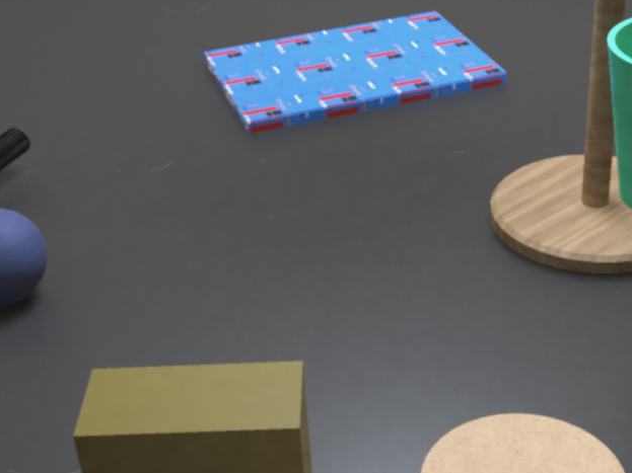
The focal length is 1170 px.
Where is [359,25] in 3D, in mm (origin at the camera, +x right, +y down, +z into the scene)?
(38, -182, 1005)

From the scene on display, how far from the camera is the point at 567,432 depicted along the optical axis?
564 mm

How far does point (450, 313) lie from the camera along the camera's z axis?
0.659 meters

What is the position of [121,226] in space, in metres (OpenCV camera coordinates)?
(-0.127, -0.007, 0.763)

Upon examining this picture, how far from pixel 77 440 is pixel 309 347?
18.1cm

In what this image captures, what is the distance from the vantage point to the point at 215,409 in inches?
19.58

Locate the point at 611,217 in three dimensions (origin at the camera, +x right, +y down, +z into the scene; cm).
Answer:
(18.0, -1.2, 71.0)

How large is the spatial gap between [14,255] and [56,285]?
2.01 inches

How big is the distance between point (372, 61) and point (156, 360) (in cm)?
38.9

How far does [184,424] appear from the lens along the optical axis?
1.608 feet

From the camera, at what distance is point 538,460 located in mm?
549

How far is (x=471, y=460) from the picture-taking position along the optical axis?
1.812ft

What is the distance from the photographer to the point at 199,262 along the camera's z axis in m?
0.720

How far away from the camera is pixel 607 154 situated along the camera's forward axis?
700 millimetres

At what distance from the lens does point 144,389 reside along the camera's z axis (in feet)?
1.679

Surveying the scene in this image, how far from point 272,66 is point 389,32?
0.369ft
